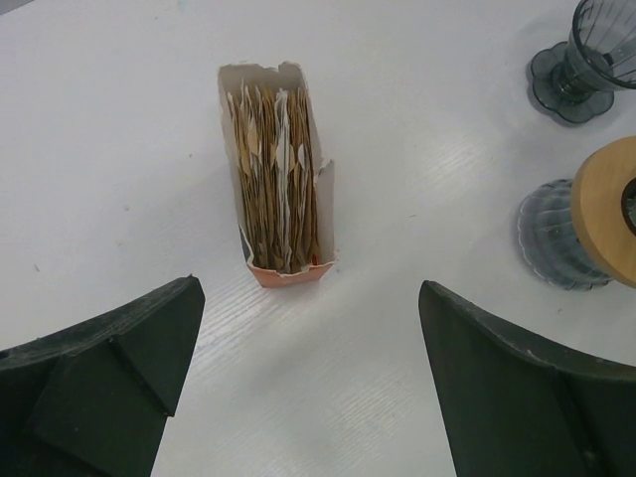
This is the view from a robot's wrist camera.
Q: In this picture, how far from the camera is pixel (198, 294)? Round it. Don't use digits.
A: Fourteen centimetres.
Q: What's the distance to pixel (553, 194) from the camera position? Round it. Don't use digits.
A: Thirty-five centimetres.
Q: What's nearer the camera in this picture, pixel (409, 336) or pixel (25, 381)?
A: Pixel (25, 381).
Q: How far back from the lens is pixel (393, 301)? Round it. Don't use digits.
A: Thirty-six centimetres.
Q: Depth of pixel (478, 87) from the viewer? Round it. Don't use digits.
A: Forty-one centimetres.
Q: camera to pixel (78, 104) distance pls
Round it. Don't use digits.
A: Thirty-seven centimetres.
